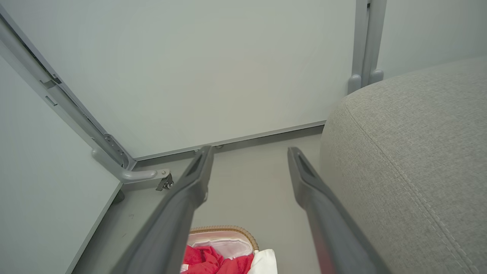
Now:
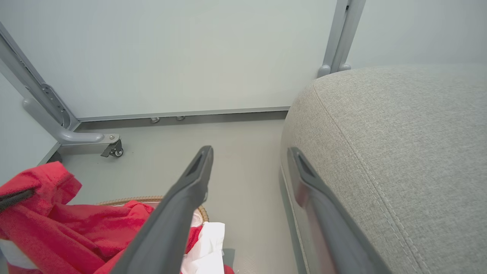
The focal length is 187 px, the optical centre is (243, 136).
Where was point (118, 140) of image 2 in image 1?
[169, 175]
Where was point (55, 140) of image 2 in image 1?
[118, 181]
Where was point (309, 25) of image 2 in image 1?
[331, 41]
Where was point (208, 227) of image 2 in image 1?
[259, 255]
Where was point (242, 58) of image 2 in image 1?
[269, 84]
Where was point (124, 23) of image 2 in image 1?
[164, 75]
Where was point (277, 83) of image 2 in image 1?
[307, 100]
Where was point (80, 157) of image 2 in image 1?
[139, 193]
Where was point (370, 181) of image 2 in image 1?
[422, 204]
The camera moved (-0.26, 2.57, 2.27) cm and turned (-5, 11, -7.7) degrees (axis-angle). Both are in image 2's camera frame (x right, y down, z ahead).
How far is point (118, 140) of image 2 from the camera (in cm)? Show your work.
In image 1: (169, 175)
Lens distortion: small
With the camera's turn undone = (169, 175) rotated by (5, -11, 7.7) degrees = (121, 148)
Shift in y = 148 - 140 = 8 px, too small to triangulate
Depth ≈ 65.5 cm
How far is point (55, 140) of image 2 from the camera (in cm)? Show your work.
In image 1: (118, 181)
Lens distortion: too large to triangulate
Depth ≈ 61.1 cm
